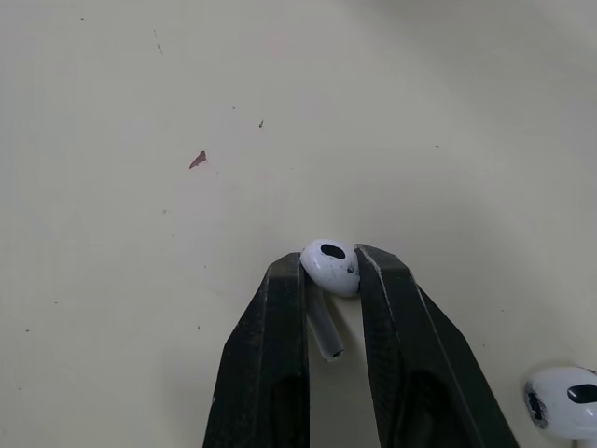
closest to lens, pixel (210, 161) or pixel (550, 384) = pixel (550, 384)
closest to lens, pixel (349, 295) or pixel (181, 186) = pixel (349, 295)
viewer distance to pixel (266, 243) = 106 mm
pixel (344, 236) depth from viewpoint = 105 mm
